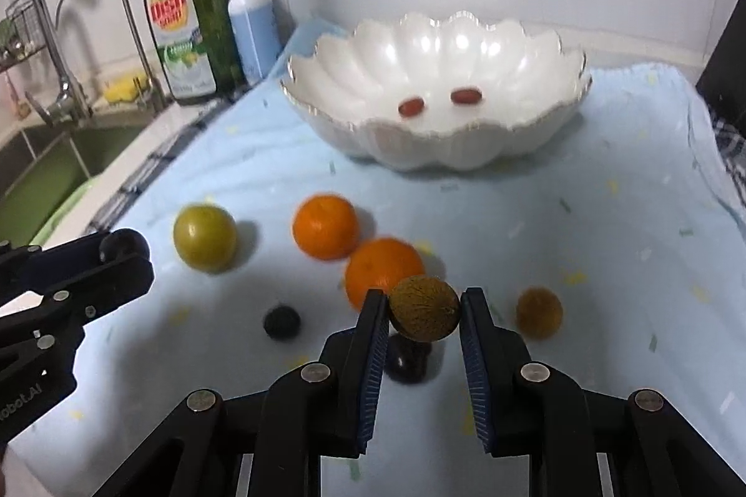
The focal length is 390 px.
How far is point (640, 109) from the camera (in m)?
0.38
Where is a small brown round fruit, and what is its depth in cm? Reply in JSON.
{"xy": [423, 302], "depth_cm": 11.3}
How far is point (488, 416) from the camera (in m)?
0.07
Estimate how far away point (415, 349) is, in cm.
17.8
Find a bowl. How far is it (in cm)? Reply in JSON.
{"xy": [350, 88], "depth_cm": 40.7}
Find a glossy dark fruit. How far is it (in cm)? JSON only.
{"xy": [281, 322], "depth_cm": 20.2}
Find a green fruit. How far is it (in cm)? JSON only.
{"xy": [205, 232], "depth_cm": 22.2}
